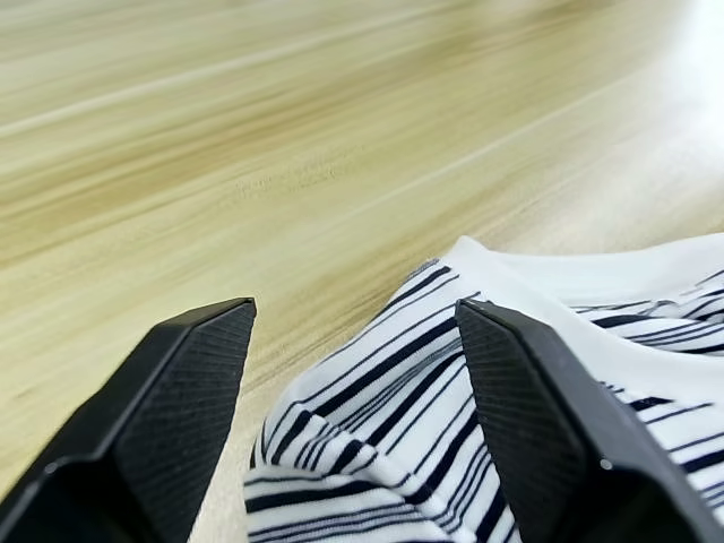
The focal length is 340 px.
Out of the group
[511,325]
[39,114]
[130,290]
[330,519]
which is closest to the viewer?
[511,325]

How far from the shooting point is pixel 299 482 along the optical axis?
0.322 ft

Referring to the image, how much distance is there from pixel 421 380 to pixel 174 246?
12.4 centimetres

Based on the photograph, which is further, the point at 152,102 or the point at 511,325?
the point at 152,102

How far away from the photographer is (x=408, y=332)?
0.128 metres

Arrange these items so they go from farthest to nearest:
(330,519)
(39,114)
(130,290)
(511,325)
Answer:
(39,114), (130,290), (330,519), (511,325)

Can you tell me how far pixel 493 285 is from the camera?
0.141 metres

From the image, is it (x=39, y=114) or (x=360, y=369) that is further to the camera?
(x=39, y=114)

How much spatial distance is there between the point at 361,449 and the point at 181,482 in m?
0.054

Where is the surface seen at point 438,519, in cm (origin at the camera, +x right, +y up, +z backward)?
(2.0, -6.3, -9.4)

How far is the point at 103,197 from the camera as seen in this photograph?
17.7 cm

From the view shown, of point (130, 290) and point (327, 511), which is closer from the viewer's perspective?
point (327, 511)

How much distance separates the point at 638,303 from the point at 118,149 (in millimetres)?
277

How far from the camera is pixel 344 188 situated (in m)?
0.181

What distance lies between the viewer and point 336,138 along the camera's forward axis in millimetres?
209

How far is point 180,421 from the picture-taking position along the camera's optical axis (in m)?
0.062

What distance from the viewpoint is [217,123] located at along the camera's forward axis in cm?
21.8

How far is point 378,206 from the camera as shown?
0.565 feet

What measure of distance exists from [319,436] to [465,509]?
46mm

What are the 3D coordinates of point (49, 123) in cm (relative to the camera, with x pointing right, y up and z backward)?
(-20.5, 10.8, -22.0)

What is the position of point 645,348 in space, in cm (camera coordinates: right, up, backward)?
(10.2, -2.2, -12.4)

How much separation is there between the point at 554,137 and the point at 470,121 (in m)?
0.051

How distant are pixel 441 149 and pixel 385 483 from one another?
17.7 centimetres
